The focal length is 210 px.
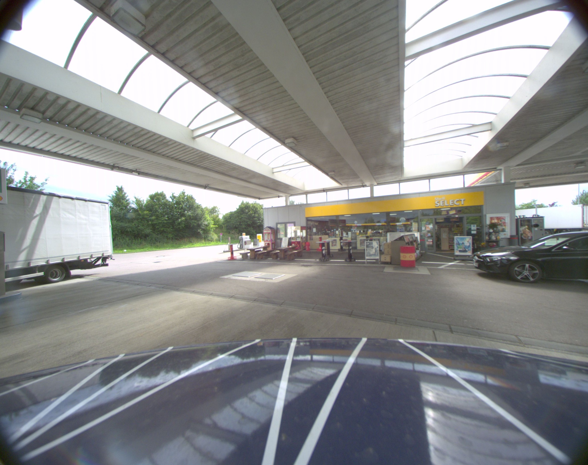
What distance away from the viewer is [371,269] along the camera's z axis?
9388 millimetres

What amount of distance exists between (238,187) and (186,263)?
21.8 ft

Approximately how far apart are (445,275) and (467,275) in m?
0.82

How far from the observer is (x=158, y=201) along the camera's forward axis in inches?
1169

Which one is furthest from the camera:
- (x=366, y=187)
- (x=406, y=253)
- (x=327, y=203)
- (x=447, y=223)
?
(x=447, y=223)

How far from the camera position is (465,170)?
11866 millimetres

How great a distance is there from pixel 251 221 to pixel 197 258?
80.5ft

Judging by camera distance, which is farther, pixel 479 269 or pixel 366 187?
pixel 366 187

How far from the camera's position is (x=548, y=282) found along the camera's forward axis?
5887mm

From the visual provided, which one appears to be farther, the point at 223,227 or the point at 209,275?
the point at 223,227

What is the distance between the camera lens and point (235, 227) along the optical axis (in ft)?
135

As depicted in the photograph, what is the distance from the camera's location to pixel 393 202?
14217 millimetres

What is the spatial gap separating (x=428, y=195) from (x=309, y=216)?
8411mm

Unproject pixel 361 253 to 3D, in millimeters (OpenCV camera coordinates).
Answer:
(4646, 1270, 14484)

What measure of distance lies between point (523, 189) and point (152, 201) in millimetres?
41493

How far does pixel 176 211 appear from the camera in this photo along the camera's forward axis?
30.1 meters

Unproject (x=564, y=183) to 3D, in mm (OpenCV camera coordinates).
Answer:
(22308, -4261, 17125)

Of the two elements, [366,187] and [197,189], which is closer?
[197,189]

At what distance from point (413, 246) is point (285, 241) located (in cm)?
975

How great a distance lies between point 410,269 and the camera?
8.56 m

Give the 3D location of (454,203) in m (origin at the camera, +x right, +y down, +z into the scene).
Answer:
(9.71, -1.90, 12.63)

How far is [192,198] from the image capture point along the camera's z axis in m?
34.0

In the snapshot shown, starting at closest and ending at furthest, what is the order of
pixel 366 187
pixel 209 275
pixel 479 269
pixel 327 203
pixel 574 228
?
pixel 479 269 < pixel 209 275 < pixel 366 187 < pixel 327 203 < pixel 574 228
